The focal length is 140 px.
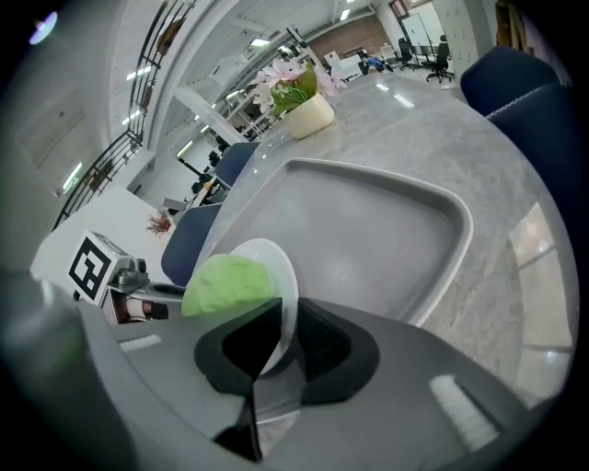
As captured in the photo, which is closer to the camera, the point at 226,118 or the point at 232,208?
the point at 232,208

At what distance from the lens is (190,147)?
3742 millimetres

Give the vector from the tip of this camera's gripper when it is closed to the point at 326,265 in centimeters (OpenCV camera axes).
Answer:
(3.8, -2.1, 1.7)

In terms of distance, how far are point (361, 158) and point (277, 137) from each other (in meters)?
0.455

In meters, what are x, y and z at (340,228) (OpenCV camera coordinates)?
(0.047, -0.002, 0.132)

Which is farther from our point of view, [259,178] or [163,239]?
[163,239]

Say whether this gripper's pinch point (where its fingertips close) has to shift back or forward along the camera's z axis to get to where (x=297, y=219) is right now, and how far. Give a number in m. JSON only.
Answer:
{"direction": "forward", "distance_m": 0.067}

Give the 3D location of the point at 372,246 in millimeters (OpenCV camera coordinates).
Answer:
(66, 14, 105)

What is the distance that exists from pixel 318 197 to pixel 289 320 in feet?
0.451

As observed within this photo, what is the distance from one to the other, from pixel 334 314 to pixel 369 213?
0.301ft

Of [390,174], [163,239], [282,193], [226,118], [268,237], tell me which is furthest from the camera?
[226,118]

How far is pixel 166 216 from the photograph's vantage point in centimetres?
93.4

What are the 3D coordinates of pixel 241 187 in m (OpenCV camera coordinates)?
(-0.165, -0.141, 0.428)

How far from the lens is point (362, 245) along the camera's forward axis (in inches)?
4.39

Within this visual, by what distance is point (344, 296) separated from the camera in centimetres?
10.1

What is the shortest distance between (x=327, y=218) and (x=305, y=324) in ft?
0.339

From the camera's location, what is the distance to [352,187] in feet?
0.469

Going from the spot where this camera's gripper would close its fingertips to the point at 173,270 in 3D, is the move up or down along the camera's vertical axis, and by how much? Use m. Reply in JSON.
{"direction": "down", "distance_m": 0.099}

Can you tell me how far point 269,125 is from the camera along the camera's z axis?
114.85 inches

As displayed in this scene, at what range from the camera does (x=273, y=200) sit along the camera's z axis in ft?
0.754

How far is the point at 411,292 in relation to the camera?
73 mm

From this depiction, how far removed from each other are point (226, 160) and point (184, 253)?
51.2 cm

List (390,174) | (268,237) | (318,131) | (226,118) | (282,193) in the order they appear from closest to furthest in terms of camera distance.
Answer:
(390,174) < (268,237) < (282,193) < (318,131) < (226,118)

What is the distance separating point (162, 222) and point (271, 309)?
1.301m

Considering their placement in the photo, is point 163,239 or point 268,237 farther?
point 163,239

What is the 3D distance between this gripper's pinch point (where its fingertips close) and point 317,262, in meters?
0.045

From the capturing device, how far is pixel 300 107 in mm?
262
